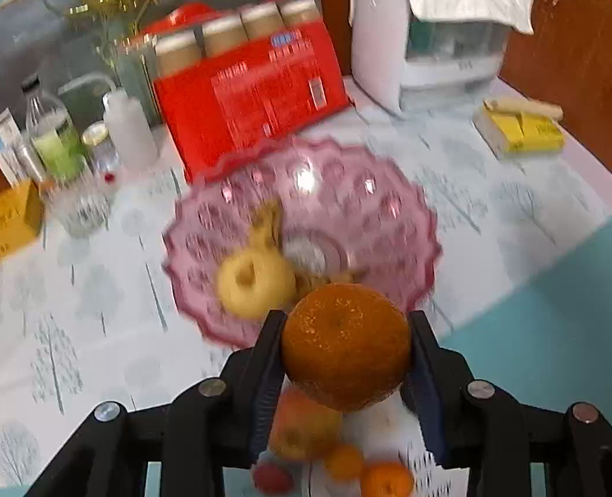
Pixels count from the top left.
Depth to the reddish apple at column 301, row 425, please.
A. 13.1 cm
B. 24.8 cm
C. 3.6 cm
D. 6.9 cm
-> B. 24.8 cm
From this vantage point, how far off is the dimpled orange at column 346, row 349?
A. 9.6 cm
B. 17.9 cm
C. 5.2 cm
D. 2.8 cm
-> A. 9.6 cm
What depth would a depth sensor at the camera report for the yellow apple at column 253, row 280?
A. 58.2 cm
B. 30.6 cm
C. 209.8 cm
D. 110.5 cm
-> B. 30.6 cm
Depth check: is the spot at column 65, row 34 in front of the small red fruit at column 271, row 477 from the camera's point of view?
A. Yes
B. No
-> B. No
